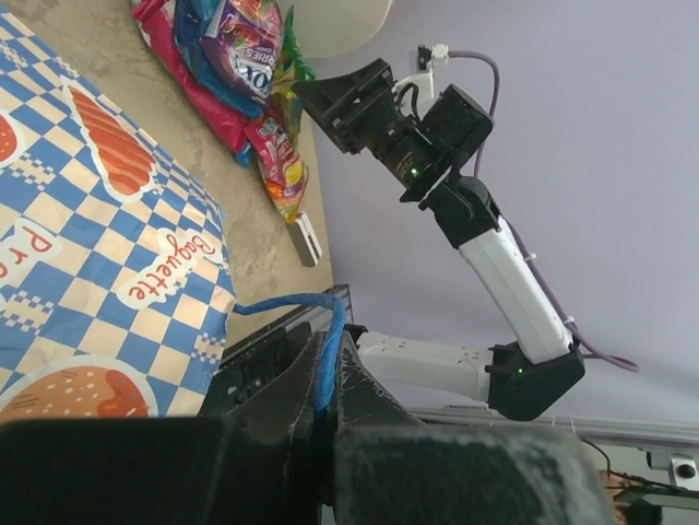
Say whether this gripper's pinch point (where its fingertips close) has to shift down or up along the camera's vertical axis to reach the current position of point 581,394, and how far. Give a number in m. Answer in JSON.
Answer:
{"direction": "down", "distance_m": 0.219}

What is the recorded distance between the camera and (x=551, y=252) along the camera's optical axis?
2.545 feet

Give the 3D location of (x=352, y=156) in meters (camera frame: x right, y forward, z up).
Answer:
(-0.006, 0.891, 0.229)

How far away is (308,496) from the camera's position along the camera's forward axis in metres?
0.065

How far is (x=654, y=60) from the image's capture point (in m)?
0.656

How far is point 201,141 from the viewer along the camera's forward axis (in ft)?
1.866

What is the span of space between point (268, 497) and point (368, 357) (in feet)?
1.878

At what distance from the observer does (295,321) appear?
0.763 meters

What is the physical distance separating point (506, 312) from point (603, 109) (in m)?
0.432

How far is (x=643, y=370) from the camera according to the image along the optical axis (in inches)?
29.48

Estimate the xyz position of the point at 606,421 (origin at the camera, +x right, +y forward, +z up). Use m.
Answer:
(0.474, 0.790, -0.292)

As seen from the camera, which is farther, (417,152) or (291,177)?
(291,177)

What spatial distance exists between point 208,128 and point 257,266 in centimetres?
21.5

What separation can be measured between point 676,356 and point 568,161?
0.383m

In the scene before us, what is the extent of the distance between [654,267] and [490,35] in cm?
49.2

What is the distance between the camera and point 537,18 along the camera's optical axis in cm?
71.6

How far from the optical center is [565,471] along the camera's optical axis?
30 millimetres

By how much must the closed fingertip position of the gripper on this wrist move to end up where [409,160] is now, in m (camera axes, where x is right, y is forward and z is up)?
(0.070, 0.339, 0.146)

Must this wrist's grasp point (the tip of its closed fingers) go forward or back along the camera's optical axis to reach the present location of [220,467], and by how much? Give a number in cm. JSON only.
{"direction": "back", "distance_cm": 11.4}

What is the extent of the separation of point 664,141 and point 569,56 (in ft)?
0.679

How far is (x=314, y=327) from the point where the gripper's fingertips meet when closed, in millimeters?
680

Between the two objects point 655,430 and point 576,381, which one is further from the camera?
point 655,430

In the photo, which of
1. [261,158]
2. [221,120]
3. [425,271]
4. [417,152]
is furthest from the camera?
[425,271]

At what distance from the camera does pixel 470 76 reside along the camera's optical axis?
0.778m

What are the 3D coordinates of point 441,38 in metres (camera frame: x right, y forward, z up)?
(0.161, 0.781, 0.421)

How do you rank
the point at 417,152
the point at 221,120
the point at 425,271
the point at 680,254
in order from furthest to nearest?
the point at 425,271 → the point at 680,254 → the point at 221,120 → the point at 417,152

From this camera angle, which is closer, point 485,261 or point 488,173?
point 485,261
